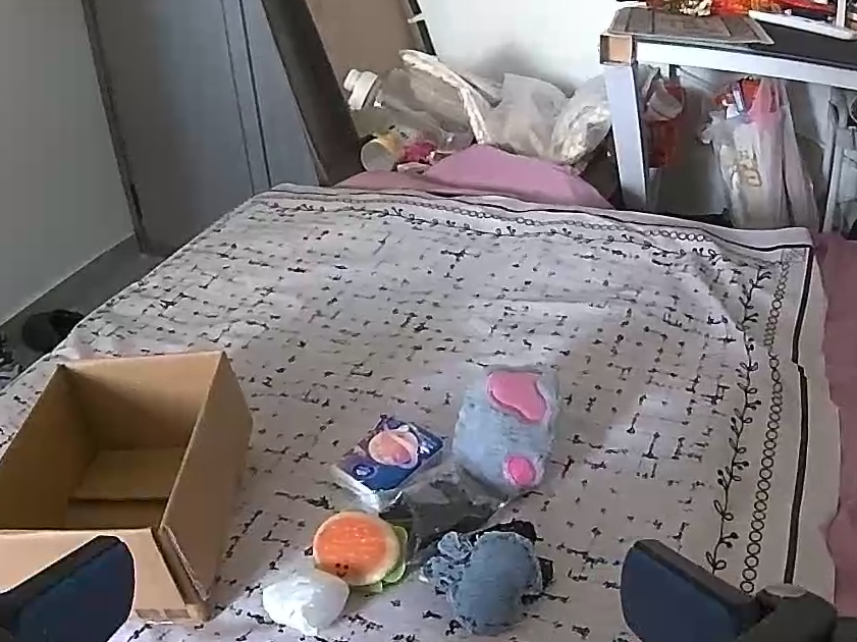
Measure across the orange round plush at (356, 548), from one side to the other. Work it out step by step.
Physical size ≈ 4.4 cm
Edges: (342, 577), (373, 516)
Apparent size = √((373 − 342)² + (577 − 516)²) = 68 px
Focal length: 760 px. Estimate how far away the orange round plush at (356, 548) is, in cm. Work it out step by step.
Depth = focal length × physical size ÷ apparent size = 760 × 4.4 ÷ 68 = 49.2 cm
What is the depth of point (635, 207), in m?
1.117
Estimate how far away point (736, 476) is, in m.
0.529
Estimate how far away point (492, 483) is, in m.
0.527
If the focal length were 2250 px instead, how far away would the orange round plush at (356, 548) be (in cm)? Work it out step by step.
Depth = focal length × physical size ÷ apparent size = 2250 × 4.4 ÷ 68 = 145.6 cm
